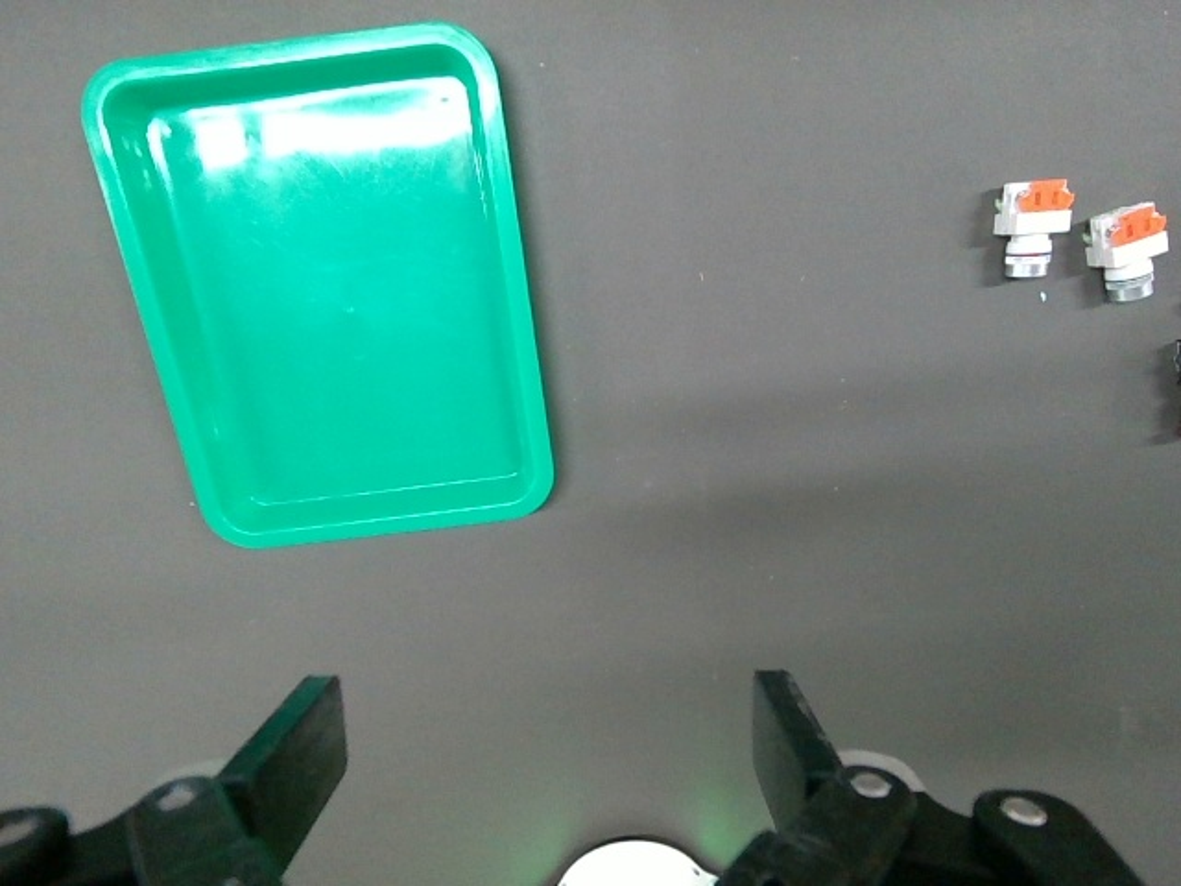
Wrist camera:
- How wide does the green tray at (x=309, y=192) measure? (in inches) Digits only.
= 10.3
